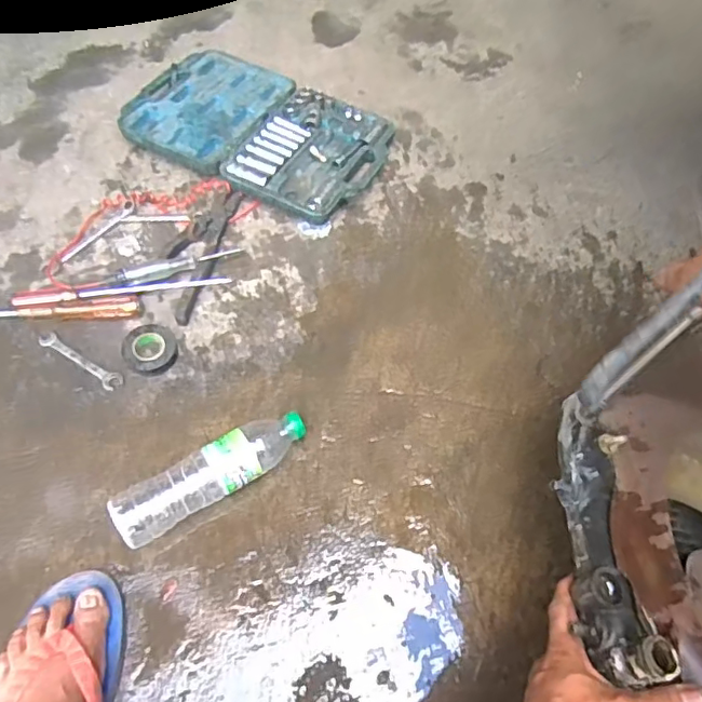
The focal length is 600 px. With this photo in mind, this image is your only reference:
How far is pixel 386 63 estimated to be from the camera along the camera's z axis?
40.99 inches

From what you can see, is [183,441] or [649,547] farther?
[183,441]

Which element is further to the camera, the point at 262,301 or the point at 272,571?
the point at 262,301

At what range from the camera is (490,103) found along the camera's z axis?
1008mm

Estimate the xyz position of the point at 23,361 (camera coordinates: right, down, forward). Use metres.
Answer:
(-0.399, 0.012, 0.735)

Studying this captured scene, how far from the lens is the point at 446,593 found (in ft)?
2.097

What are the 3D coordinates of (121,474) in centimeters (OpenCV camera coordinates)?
(-26.0, 14.0, 68.3)

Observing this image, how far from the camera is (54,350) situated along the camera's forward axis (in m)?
0.745

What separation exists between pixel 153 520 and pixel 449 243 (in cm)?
53.3

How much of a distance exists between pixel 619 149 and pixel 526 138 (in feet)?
0.479

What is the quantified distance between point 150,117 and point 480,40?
597 millimetres

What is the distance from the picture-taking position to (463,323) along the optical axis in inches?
31.69

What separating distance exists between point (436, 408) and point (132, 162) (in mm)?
580

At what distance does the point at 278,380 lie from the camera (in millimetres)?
751

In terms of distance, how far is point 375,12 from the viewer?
109.4 cm

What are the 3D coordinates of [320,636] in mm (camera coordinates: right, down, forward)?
(-31, 291, 614)

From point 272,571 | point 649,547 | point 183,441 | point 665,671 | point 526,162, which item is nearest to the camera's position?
point 665,671

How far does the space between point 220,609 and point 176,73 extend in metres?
0.797

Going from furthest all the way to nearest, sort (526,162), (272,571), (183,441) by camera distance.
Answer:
1. (526,162)
2. (183,441)
3. (272,571)

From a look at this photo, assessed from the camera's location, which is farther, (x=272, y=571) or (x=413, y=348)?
(x=413, y=348)

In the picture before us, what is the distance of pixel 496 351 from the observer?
0.786 metres

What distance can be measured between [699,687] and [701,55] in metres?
1.067

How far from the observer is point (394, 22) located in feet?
3.562
